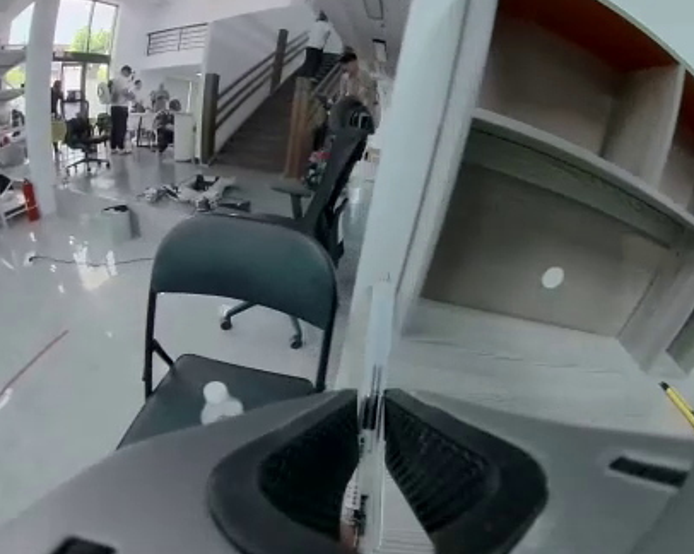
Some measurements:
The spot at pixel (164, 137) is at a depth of 10.4 feet.
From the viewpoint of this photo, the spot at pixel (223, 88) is 10.3 feet away.
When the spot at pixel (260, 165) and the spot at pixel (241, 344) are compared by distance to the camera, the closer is the spot at pixel (241, 344).
